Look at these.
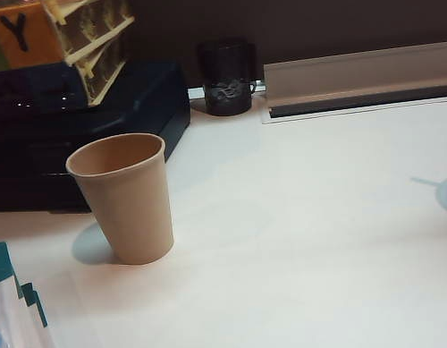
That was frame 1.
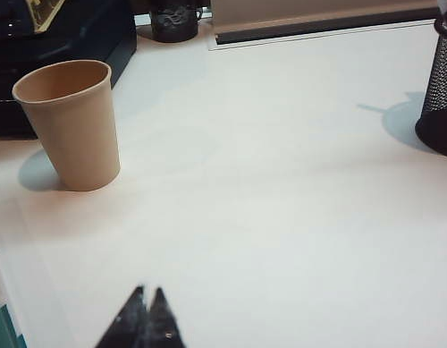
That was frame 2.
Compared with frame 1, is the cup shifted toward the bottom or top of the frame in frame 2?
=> Top.
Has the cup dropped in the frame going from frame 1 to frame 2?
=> No.
